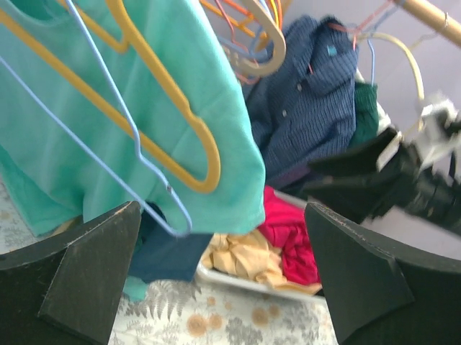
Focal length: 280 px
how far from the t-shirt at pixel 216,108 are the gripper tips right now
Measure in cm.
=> About 11.2 centimeters.
